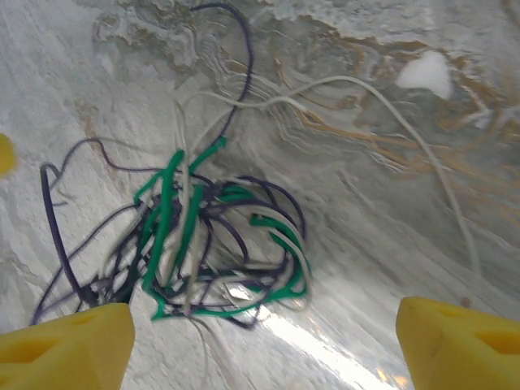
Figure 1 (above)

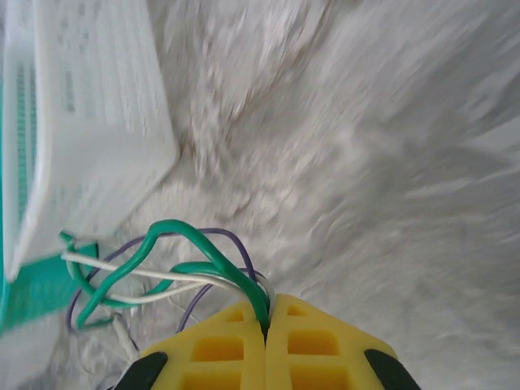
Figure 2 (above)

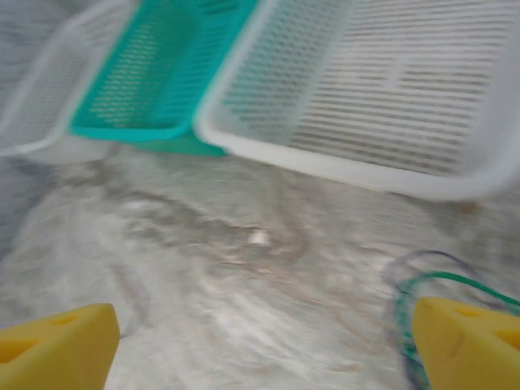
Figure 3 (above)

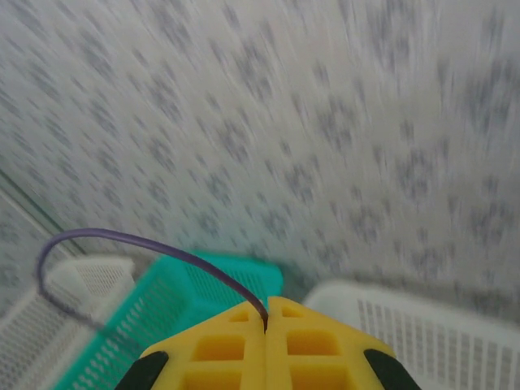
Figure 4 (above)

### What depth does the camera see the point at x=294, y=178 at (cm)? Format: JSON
{"answer_cm": 35.1}

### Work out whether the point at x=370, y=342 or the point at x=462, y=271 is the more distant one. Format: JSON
{"answer": "point at x=462, y=271"}

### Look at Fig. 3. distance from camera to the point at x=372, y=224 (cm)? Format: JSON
{"answer_cm": 29.5}

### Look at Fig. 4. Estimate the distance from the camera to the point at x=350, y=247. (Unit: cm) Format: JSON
{"answer_cm": 39.2}

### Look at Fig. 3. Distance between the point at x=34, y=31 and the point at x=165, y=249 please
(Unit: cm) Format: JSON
{"answer_cm": 60.1}

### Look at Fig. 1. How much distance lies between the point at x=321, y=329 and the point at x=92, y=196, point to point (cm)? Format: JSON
{"answer_cm": 17.2}

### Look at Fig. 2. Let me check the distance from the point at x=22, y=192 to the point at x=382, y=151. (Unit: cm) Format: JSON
{"answer_cm": 38.7}

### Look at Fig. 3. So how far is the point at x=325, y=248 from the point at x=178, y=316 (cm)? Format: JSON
{"answer_cm": 18.1}

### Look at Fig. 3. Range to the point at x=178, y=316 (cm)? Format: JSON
{"answer_cm": 35.2}

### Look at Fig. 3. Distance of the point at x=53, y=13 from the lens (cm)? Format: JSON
{"answer_cm": 68.7}

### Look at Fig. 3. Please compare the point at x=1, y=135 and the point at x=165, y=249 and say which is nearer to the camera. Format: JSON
{"answer": "point at x=165, y=249"}

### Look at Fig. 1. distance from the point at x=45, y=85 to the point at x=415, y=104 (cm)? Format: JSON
{"answer_cm": 26.8}

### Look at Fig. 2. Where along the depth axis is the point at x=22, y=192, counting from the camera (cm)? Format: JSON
{"answer_cm": 35.2}

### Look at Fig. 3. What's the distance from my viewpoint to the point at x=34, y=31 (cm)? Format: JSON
{"answer_cm": 66.0}

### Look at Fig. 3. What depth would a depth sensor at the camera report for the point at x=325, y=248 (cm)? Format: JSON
{"answer_cm": 30.6}

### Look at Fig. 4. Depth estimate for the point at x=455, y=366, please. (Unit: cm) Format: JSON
{"answer_cm": 32.4}

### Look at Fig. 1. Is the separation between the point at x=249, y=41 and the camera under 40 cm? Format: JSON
{"answer": true}

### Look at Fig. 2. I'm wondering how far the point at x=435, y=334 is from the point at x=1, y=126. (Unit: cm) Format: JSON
{"answer_cm": 48.8}

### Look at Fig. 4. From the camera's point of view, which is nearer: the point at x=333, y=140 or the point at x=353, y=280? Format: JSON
{"answer": "point at x=333, y=140"}

